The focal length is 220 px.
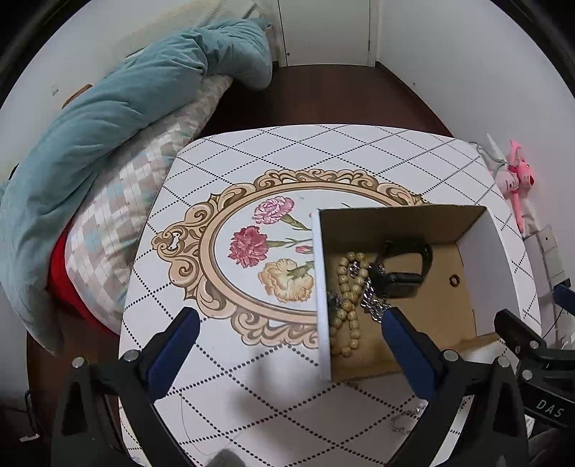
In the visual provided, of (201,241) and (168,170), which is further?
(168,170)

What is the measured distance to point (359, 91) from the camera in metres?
1.24

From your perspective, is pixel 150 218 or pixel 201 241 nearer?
pixel 201 241

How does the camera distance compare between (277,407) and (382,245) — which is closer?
(277,407)

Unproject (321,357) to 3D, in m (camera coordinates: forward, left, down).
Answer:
(0.115, -0.018, 0.066)

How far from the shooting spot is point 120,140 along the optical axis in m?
0.28

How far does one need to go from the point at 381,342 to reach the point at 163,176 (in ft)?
1.32

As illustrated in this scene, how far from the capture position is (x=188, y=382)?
0.17 m

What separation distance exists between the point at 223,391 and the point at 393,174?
0.32 metres

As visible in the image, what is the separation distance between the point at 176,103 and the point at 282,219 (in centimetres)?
40.9

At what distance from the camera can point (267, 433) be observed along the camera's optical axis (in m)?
0.14

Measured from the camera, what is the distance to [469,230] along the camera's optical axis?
0.18m

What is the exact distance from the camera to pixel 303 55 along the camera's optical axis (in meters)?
1.49

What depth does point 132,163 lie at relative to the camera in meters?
0.30

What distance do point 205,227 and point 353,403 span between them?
0.25m

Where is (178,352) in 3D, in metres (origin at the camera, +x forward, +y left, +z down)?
(0.080, 0.049, 0.048)

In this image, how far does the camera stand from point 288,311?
0.20 m

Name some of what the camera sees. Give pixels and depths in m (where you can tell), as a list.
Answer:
- teal duvet [107, 119]
- small ring [454, 280]
- floral medallion [251, 244]: 0.235 m
- black watch [402, 276]: 0.165 m
- silver chain [373, 305]
- wooden bead bracelet [346, 308]
